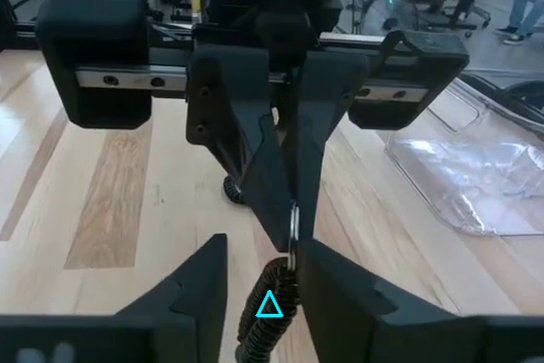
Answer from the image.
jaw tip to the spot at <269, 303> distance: 2 centimetres.
